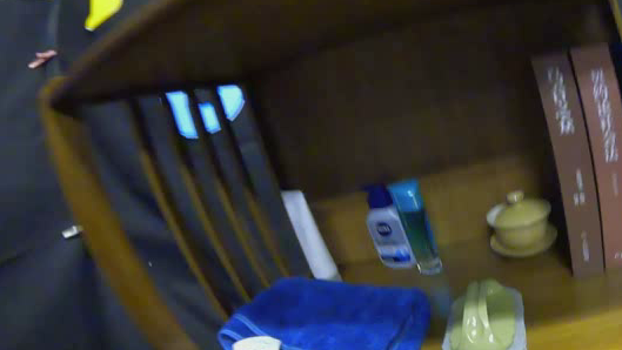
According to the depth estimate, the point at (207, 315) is 123.2 cm from the camera.
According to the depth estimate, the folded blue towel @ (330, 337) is 31.1 cm from the camera.
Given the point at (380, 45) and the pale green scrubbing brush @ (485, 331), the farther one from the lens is the point at (380, 45).
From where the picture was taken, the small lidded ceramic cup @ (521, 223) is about 39.1 cm away.
